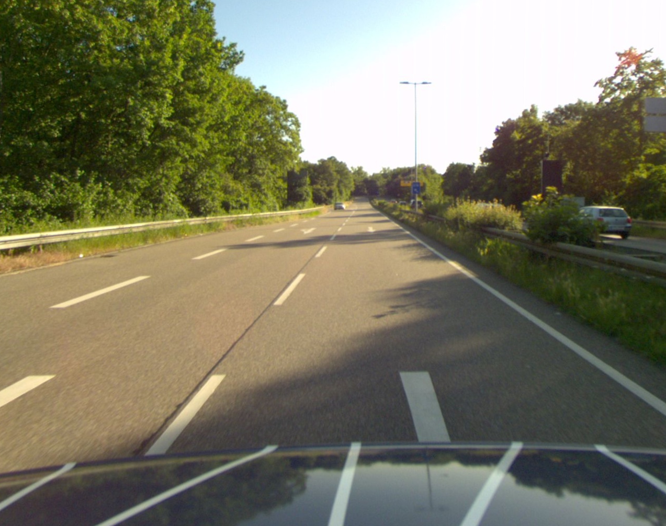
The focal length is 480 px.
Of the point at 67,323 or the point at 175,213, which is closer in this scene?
the point at 67,323

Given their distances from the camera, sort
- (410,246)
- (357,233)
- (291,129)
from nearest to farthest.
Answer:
(410,246), (357,233), (291,129)

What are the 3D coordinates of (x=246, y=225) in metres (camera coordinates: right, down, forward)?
(-5.34, -2.40, 29.96)

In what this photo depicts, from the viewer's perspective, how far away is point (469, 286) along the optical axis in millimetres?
8961

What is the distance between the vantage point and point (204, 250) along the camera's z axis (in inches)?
656

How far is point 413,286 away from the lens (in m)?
9.23

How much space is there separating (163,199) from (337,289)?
54.6 feet

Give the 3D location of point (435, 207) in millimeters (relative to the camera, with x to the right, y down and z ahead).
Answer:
(5547, -3008, 25360)

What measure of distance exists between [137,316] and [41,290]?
3.75 m

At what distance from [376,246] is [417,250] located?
2.00 m

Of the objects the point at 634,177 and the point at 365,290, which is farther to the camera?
the point at 634,177

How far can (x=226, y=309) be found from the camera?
7772mm

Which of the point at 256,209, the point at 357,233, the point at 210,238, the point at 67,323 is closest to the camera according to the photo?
the point at 67,323

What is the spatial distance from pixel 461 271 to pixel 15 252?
11.0 meters

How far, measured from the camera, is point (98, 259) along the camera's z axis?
1488 cm

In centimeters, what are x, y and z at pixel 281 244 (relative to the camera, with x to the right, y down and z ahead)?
(-198, -76, 1847)

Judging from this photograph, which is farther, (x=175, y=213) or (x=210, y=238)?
(x=175, y=213)

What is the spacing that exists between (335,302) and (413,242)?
1024cm

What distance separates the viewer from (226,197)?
3523cm

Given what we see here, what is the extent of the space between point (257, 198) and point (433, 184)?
14563 mm

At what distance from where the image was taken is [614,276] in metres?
6.75

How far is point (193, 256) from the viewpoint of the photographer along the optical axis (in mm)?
15099

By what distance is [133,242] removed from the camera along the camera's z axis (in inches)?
679
